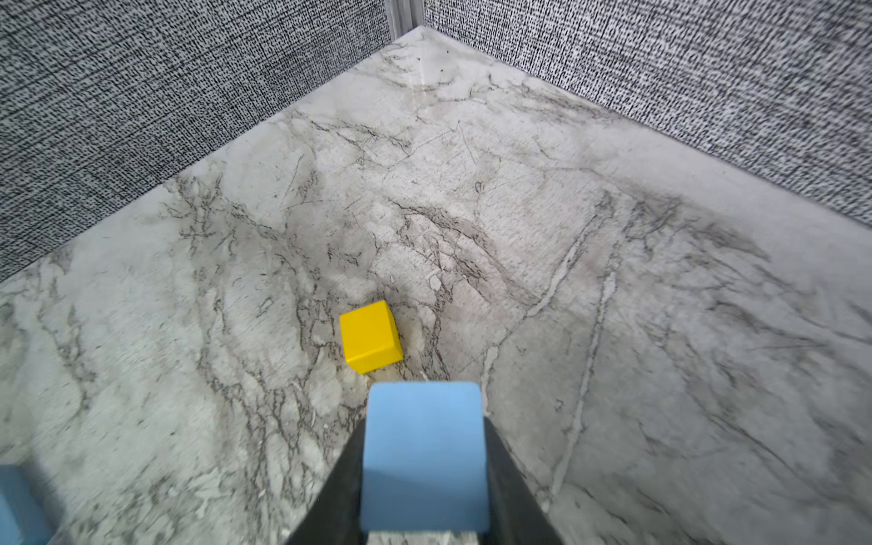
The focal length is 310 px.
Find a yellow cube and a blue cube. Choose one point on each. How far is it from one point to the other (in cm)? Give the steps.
Yellow cube: pixel (370, 337), depth ≈ 18.6 cm
Blue cube: pixel (424, 452), depth ≈ 7.3 cm
Gap across the image ≈ 3.3 cm
Depth gap = 18.6 − 7.3 = 11.3 cm
Total distance = √(gap across the image² + depth gap²) = √(3.3² + 11.3²) = 11.8 cm
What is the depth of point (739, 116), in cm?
23.9
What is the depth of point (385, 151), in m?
0.314
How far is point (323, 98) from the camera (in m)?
0.376
